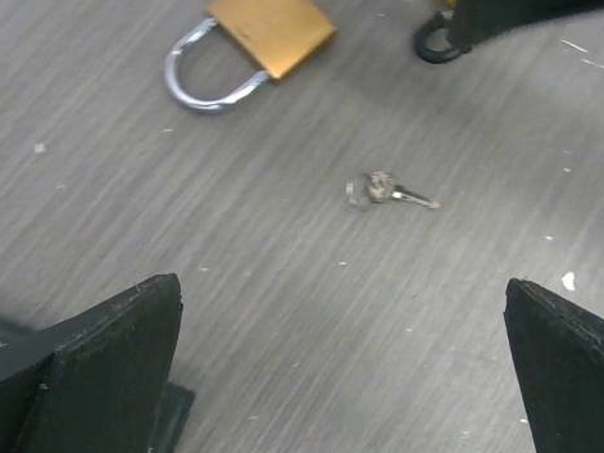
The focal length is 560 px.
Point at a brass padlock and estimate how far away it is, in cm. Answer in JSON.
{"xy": [266, 14], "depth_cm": 33.7}
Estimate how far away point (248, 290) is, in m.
0.313
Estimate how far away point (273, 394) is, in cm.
30.0
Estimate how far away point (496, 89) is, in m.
0.349
